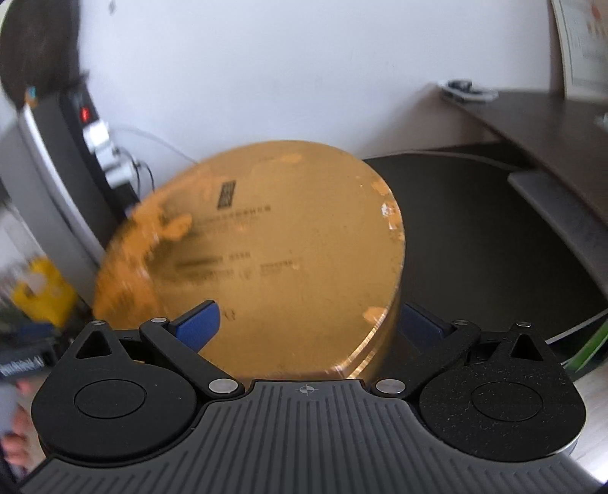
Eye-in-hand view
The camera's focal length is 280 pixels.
point (183, 37) depth estimate (cm): 40.5
point (434, 406) camera depth (cm): 4.9
camera range to point (253, 79) (cm): 47.2
depth of point (366, 447) (cm): 4.0
which nearer point (354, 25) or point (403, 464): point (403, 464)
point (392, 161) distance to camera (cm): 56.6
